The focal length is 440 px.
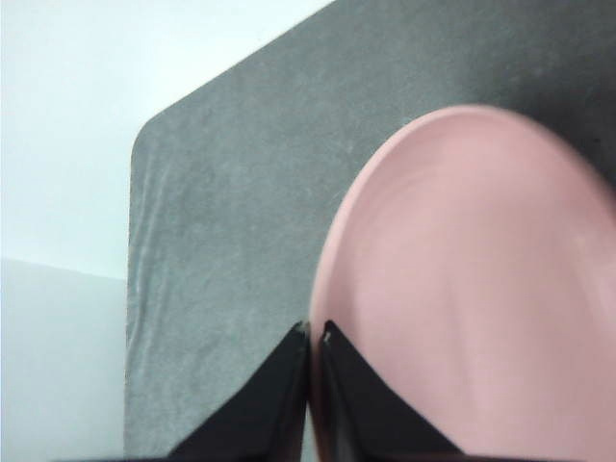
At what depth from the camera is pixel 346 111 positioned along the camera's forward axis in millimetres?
500

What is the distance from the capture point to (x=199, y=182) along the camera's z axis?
619 mm

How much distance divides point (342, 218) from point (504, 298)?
0.231ft

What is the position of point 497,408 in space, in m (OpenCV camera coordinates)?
(0.060, 0.058, 0.145)

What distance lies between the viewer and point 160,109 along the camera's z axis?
70.5 centimetres

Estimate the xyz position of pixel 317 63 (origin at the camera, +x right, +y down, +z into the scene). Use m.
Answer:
(0.002, -0.211, 0.548)

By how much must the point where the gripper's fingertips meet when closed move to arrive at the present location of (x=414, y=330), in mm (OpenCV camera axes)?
(30, 2, 15)

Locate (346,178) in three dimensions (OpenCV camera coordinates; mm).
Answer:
(33, -58, 477)

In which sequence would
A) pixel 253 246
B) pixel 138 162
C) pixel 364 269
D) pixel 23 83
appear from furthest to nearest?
pixel 138 162, pixel 23 83, pixel 253 246, pixel 364 269

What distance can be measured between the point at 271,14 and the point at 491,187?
0.491m

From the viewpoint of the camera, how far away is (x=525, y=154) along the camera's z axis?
0.171 m

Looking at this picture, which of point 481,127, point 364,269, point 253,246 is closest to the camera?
point 364,269

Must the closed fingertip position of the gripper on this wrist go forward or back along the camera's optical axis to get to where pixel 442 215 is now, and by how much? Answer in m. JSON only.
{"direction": "forward", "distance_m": 0.027}

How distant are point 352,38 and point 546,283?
439 millimetres

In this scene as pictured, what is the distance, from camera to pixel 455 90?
0.430 m

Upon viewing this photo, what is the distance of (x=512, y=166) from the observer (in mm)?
166

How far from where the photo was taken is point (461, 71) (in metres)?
0.432

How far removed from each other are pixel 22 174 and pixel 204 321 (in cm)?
48.9

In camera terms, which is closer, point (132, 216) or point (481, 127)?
point (481, 127)

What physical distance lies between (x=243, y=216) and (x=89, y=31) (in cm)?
30.2

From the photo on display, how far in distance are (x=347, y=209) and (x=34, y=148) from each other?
2.548 feet

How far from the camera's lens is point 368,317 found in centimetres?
13.1

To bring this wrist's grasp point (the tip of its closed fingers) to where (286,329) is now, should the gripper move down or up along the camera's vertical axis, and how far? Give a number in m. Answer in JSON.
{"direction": "down", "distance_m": 0.076}

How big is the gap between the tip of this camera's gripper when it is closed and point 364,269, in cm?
2.4

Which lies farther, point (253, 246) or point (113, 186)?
point (113, 186)

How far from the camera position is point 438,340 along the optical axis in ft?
0.460

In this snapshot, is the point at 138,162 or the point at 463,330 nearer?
the point at 463,330
